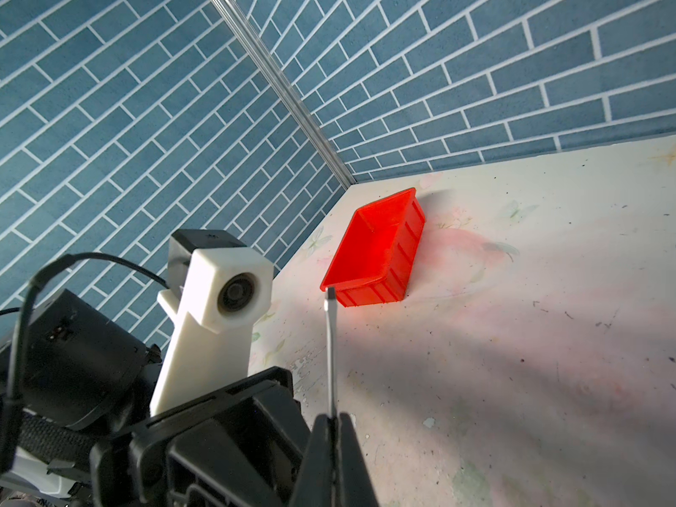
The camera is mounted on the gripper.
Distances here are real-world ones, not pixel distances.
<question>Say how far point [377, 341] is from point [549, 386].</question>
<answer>About 199 millimeters</answer>
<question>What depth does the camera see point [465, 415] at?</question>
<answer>About 273 millimeters</answer>
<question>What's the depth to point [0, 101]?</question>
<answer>About 519 millimeters</answer>
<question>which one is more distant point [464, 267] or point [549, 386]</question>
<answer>Point [464, 267]</answer>
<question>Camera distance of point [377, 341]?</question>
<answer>About 403 millimeters</answer>
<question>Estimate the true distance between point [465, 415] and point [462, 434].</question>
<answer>About 17 millimeters</answer>
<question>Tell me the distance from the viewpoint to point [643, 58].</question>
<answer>About 338 millimeters</answer>
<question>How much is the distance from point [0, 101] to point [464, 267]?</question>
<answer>About 862 millimeters</answer>
